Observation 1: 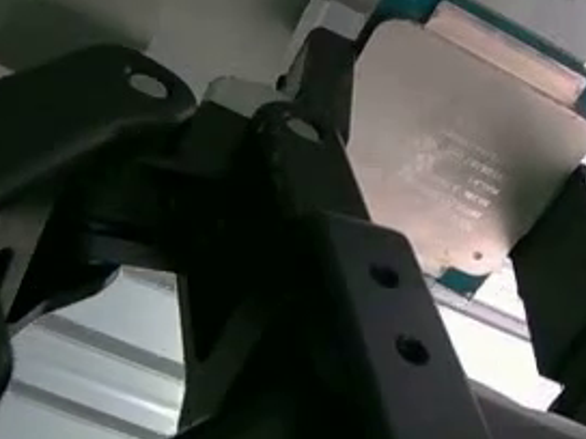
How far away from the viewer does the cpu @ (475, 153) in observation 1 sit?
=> About 14.1 centimetres.
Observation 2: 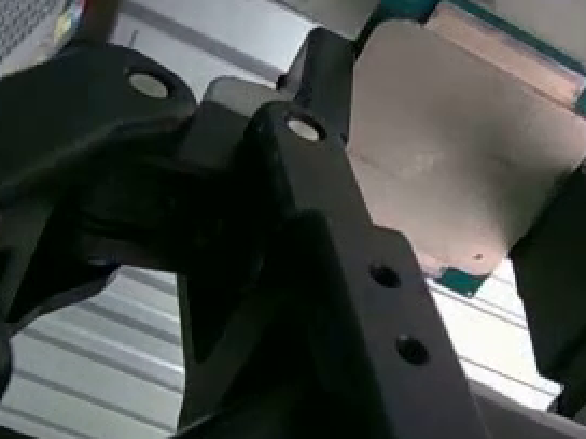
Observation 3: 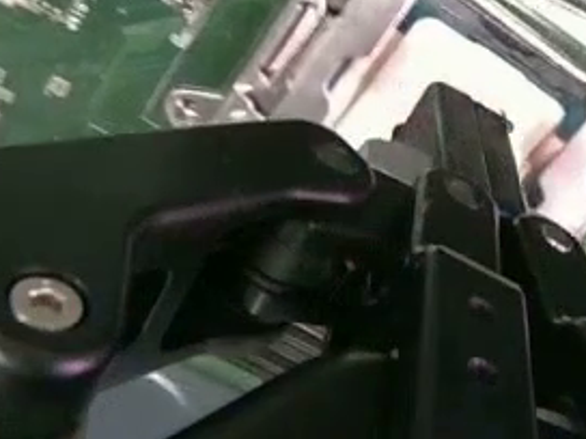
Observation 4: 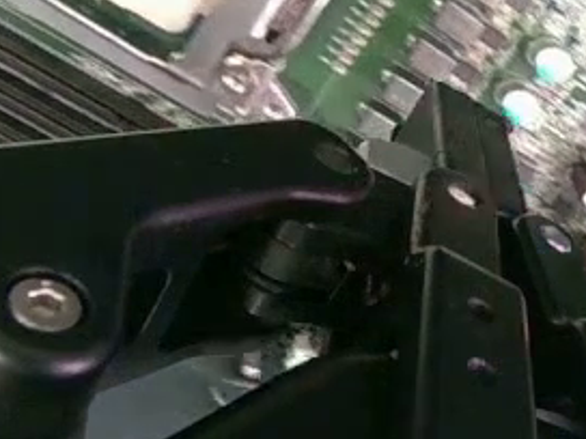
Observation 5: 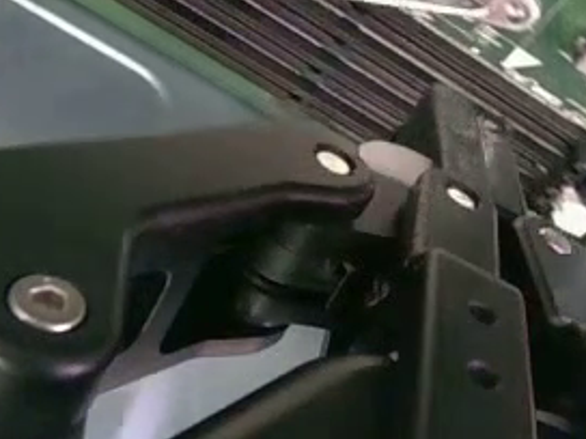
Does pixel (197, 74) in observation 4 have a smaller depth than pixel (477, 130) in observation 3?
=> Nope.
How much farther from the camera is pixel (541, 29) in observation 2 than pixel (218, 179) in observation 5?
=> 27.5 centimetres.
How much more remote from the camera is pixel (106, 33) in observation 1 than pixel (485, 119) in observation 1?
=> About 10.5 centimetres.
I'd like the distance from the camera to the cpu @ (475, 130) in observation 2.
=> About 13.9 centimetres.
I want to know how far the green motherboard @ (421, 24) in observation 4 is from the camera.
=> About 19.4 centimetres.
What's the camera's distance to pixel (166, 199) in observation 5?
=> About 9.1 centimetres.
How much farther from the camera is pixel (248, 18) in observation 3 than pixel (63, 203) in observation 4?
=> 9.7 centimetres.
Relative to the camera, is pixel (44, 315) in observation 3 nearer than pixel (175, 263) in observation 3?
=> Yep.
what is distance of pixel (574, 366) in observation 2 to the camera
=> About 12.6 centimetres.
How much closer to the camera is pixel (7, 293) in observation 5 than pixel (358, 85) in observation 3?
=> 10.5 centimetres.
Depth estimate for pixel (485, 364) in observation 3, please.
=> About 8.3 centimetres.
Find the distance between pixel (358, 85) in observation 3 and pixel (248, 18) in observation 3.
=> About 2.7 centimetres.
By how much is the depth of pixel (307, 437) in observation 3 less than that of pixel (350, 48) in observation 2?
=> 6.3 centimetres.
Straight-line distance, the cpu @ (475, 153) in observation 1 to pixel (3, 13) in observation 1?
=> About 15.9 centimetres.
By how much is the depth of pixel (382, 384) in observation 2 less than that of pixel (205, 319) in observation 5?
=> 3.6 centimetres.
